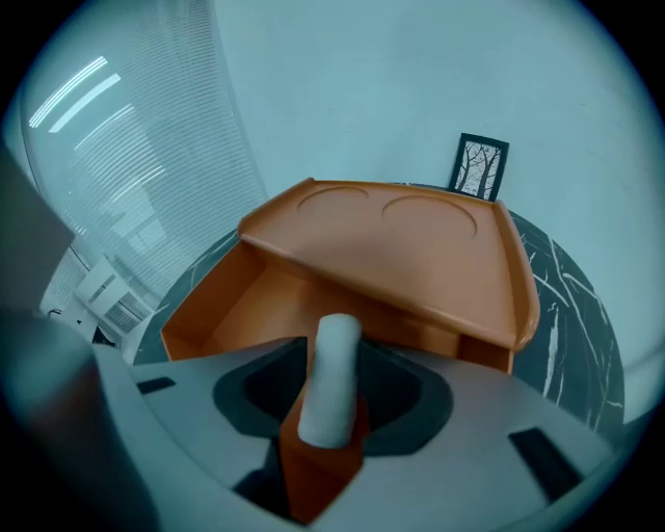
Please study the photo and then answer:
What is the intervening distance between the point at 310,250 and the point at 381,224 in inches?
2.67

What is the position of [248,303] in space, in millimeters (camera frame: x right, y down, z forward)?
(-105, 48, 179)

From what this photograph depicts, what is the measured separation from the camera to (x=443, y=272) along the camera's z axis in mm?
92

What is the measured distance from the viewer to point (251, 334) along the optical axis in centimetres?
15.2

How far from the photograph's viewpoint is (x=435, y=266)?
0.096m

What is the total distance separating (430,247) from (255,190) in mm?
931

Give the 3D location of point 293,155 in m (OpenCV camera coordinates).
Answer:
(-0.228, -0.633, 0.783)

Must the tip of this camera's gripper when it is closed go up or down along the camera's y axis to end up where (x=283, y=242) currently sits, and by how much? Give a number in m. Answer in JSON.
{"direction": "up", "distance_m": 0.075}

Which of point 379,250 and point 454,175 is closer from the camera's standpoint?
point 379,250

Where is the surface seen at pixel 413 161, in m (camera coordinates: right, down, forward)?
(0.240, -0.312, 0.392)

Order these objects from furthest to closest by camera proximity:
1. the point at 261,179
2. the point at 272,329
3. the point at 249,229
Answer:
the point at 261,179 > the point at 249,229 > the point at 272,329

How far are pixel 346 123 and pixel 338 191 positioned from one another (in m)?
0.510

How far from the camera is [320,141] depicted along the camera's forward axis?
61.3 cm

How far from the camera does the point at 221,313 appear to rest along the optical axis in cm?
16.8

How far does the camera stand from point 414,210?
140 millimetres

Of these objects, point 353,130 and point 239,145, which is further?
point 239,145

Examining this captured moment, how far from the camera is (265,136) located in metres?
0.645

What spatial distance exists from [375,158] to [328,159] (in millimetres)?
268

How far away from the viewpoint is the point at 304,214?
175 millimetres

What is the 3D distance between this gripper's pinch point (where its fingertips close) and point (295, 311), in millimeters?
64

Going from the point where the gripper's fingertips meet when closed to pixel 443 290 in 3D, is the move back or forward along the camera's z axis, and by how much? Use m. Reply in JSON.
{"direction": "back", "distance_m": 0.022}

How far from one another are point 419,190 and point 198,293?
27.4 cm

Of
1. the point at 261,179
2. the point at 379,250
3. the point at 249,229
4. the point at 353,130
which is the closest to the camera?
the point at 379,250

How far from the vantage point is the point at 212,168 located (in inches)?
22.91

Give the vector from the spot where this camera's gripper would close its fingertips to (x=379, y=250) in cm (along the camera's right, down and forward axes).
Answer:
(4.2, -6.4, 1.0)

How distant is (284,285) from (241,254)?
0.066 meters

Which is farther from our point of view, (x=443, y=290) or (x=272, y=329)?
(x=272, y=329)
